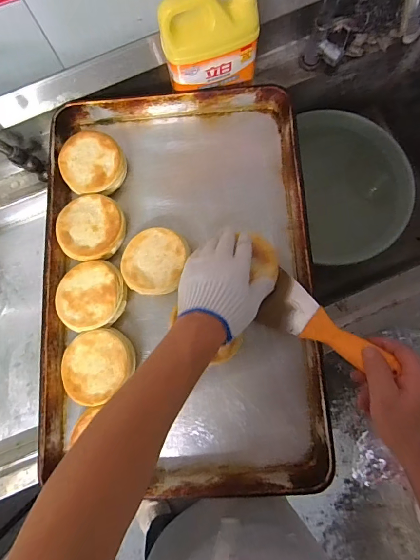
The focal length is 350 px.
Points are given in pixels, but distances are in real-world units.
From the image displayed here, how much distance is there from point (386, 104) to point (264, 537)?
998 mm

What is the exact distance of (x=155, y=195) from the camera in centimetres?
58.9

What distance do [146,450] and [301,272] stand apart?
336 mm

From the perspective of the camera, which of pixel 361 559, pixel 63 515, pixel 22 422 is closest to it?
pixel 63 515

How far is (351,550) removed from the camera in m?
1.347

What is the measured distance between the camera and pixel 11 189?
0.656 m

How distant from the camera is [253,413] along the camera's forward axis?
0.545 metres

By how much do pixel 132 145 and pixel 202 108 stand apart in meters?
0.142

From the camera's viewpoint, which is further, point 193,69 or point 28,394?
point 28,394

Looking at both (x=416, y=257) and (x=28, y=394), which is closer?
(x=28, y=394)

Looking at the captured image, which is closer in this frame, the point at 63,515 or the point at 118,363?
the point at 63,515

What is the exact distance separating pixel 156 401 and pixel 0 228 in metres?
0.500

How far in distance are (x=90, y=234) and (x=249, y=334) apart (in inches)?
11.65

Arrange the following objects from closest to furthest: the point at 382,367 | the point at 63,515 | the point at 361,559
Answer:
the point at 63,515 < the point at 382,367 < the point at 361,559

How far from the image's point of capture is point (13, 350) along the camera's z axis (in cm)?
61.6

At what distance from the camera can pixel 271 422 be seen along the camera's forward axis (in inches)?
21.37

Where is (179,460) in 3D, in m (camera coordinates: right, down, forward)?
(-0.047, 0.268, 0.543)

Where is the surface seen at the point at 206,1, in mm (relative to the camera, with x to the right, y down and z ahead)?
(-5, -386, 453)

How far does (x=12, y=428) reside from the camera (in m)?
0.605

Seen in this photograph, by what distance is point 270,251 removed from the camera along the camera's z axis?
0.522 m

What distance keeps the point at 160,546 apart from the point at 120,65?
1.076m

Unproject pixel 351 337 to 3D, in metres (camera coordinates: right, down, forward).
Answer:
(0.180, 0.071, 0.453)

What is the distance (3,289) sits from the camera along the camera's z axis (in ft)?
2.064
